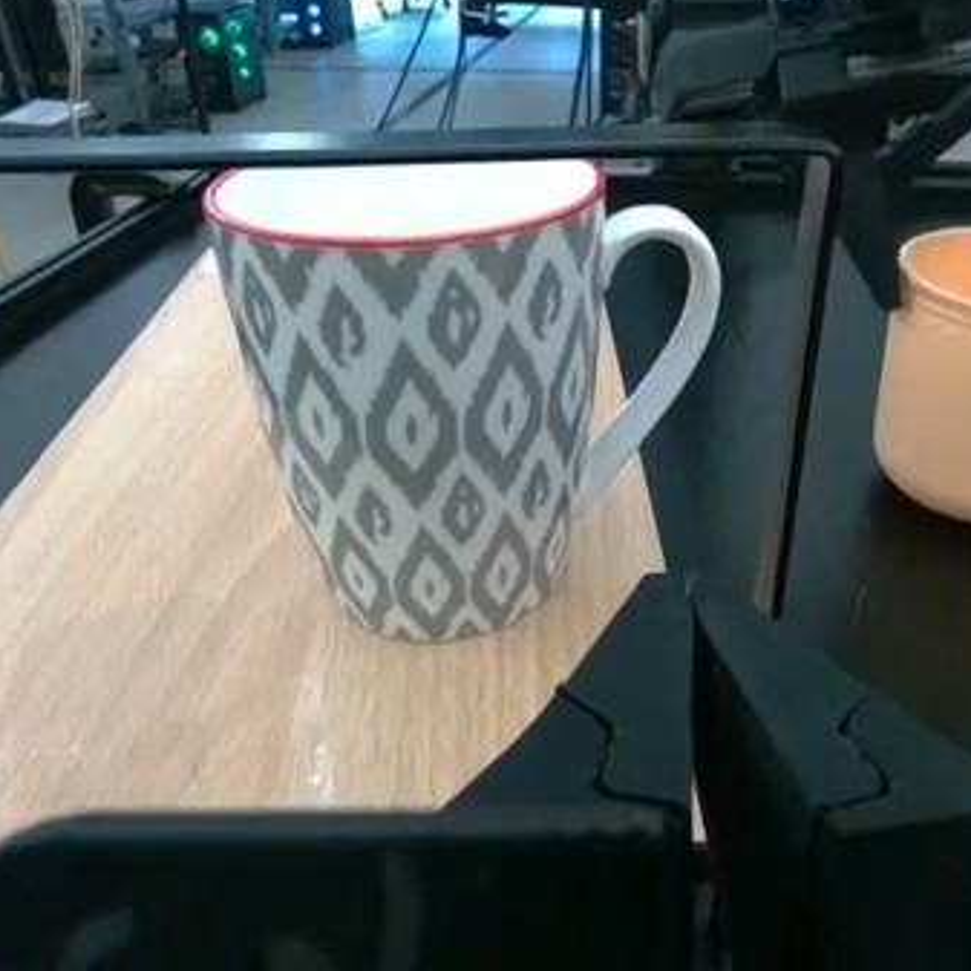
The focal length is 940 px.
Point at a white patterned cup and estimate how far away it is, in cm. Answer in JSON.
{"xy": [416, 275], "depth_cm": 17.3}
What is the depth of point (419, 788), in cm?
19.7
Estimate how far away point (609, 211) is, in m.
0.684
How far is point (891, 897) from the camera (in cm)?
4.9
